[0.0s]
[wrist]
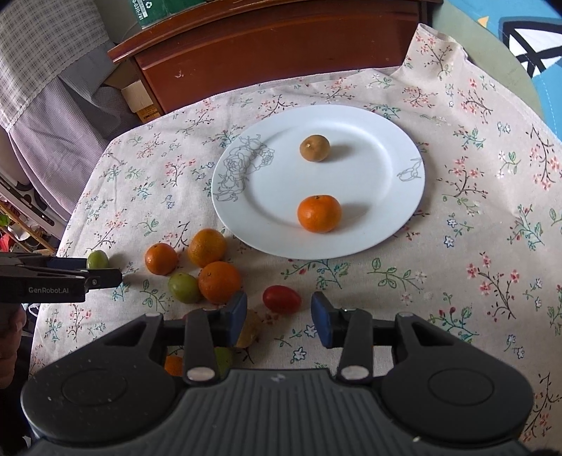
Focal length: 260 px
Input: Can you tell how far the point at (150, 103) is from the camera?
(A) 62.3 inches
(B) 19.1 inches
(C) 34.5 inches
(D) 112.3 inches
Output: (B) 19.1 inches
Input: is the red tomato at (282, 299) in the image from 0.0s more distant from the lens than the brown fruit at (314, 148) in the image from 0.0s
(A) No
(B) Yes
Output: (A) No
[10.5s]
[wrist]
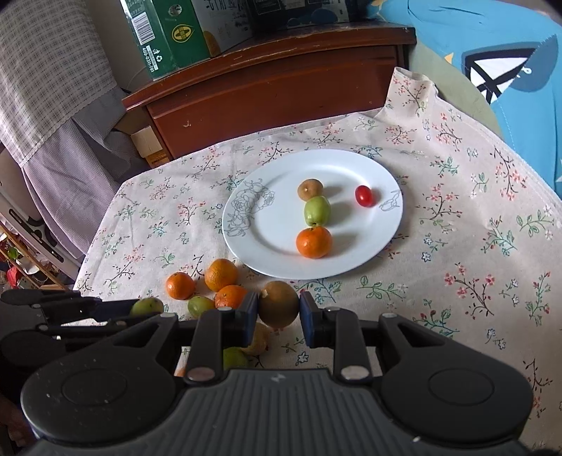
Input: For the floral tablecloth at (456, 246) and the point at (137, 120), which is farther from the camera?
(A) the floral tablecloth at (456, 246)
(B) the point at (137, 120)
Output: (B) the point at (137, 120)
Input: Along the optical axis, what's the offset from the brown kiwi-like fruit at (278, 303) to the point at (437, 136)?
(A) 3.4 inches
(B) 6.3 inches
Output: (B) 6.3 inches
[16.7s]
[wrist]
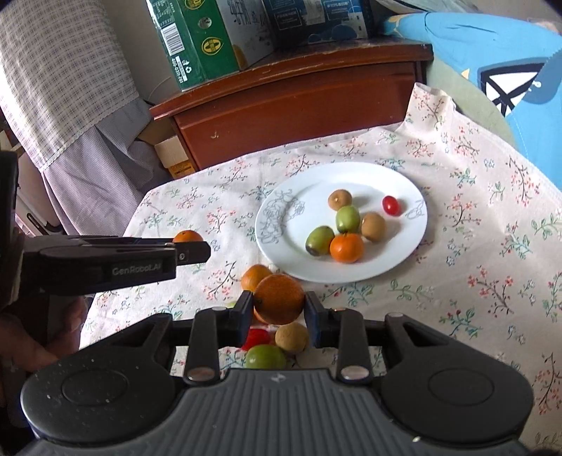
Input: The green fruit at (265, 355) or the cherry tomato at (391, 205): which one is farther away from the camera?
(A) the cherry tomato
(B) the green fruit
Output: (A) the cherry tomato
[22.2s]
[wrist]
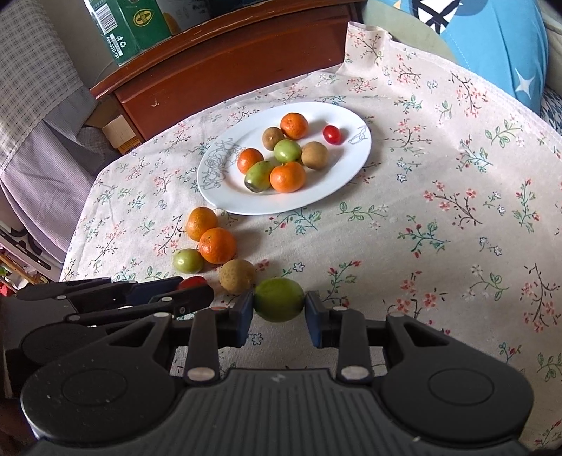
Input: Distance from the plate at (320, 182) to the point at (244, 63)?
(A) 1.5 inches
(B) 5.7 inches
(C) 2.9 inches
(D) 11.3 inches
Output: (D) 11.3 inches
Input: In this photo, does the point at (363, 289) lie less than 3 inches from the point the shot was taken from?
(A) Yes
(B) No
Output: (B) No
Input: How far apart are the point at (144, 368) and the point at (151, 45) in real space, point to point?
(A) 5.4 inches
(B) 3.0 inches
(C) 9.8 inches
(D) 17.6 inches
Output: (D) 17.6 inches
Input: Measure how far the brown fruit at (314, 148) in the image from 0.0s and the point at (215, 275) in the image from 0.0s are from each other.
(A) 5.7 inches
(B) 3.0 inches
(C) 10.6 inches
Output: (A) 5.7 inches
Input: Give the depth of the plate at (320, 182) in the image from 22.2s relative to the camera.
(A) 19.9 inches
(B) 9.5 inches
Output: (B) 9.5 inches
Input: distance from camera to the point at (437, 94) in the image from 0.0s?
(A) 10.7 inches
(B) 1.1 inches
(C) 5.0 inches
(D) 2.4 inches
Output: (A) 10.7 inches
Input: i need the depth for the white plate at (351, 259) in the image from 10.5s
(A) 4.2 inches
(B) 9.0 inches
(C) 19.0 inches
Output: (B) 9.0 inches
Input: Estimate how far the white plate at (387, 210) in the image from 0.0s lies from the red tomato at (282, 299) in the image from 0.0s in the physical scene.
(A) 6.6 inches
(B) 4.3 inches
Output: (B) 4.3 inches
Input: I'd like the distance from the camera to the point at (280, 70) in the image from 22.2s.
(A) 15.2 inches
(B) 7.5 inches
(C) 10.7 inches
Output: (A) 15.2 inches
